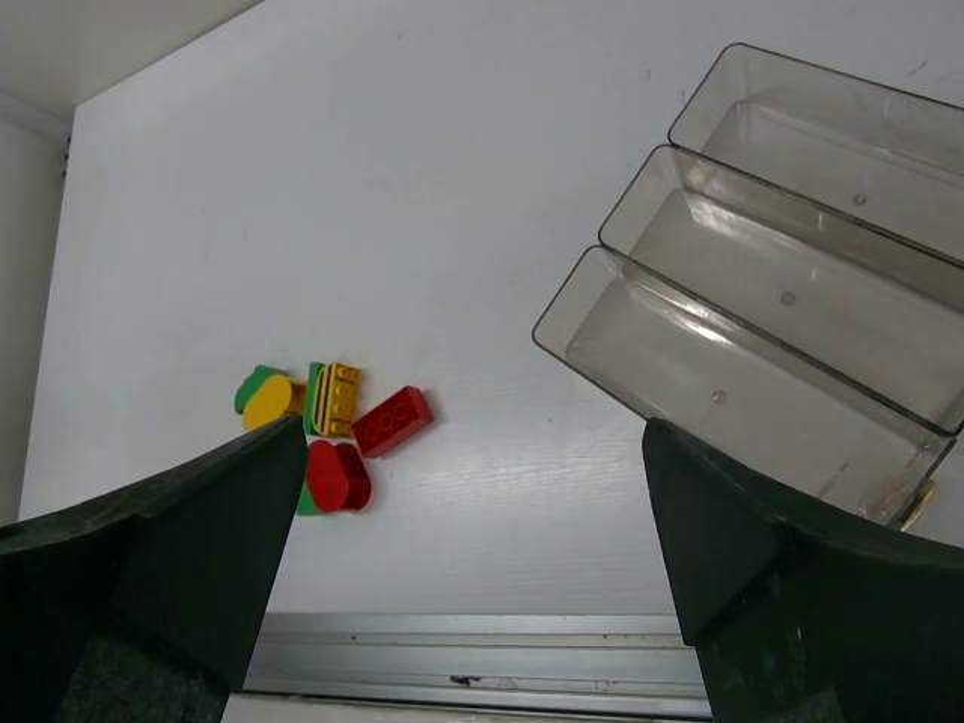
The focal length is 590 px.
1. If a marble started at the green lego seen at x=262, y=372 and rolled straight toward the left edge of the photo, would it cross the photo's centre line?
no
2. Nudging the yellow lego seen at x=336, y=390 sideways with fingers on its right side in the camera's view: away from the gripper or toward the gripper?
away from the gripper
